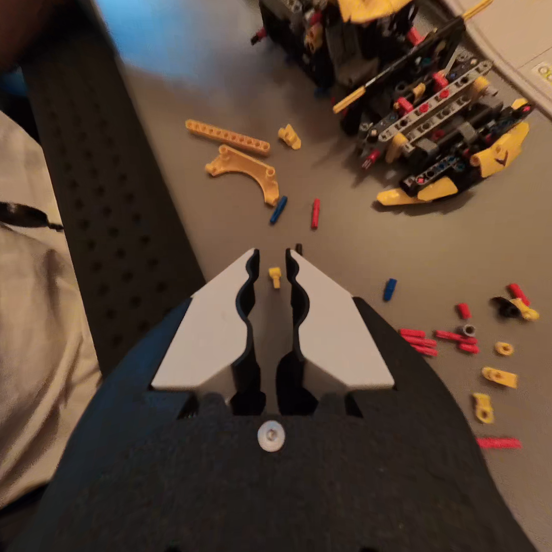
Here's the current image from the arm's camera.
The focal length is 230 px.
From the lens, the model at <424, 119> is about 16.5 cm away.
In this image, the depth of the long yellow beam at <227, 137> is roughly 20.7 cm.
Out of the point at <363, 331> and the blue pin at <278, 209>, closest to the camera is the point at <363, 331>.
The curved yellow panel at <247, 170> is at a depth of 20.0 cm.
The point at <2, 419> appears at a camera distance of 18.9 cm.
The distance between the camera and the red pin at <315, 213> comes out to 18.4 cm.
